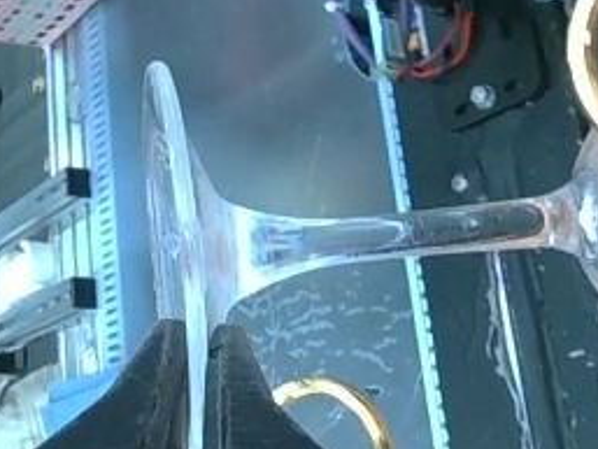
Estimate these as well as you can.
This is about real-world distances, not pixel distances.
The estimated distance from the point at 336,424 to the point at 87,205 is 0.39 metres.
Looking through the camera, the point at 578,385 is about 0.47 metres away.
The camera sees the point at 259,336 at a depth of 0.65 metres.
From the lens, the point at 224,424 is about 0.10 metres away.
In the depth comparison of the point at 180,63 and the point at 336,424, the closer one is the point at 336,424.
Taking depth into account, the point at 66,147 and the point at 224,424 are 0.85 metres apart.
The actual distance between the point at 578,385 and the point at 259,336 is close to 0.25 metres.
From where the picture was taken, the point at 66,147 is about 0.91 metres away.
